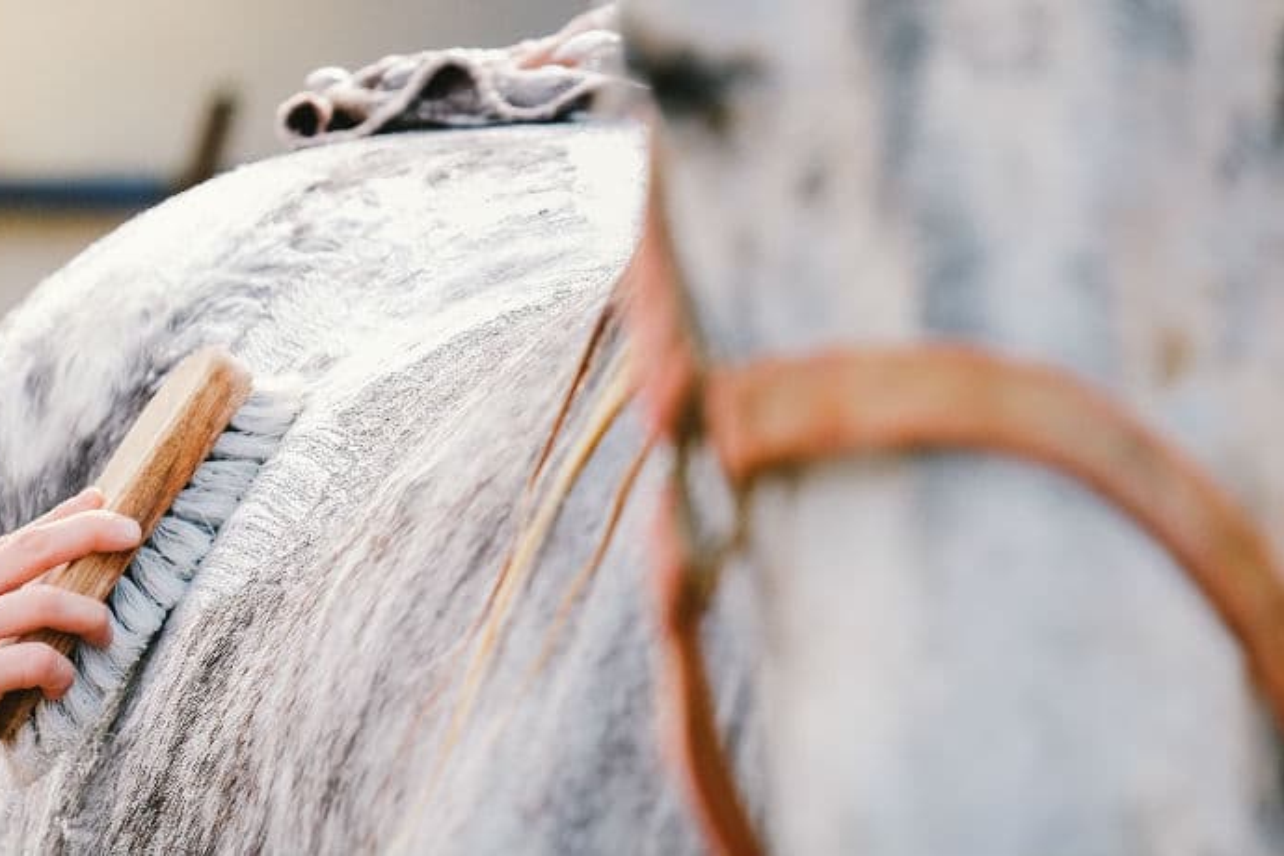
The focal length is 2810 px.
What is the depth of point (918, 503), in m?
0.64
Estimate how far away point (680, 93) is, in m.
0.66
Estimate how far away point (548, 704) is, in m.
0.77
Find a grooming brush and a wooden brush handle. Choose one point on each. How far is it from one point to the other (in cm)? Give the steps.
Grooming brush: pixel (185, 521), depth ≈ 111.6 cm
Wooden brush handle: pixel (144, 486), depth ≈ 109.1 cm
Difference across the image ≈ 1.8 cm
Depth difference = 111.6 - 109.1 = 2.5 cm
Distance = sqrt(difference across the image^2 + depth difference^2) = sqrt(1.8^2 + 2.5^2) = 3.1 cm
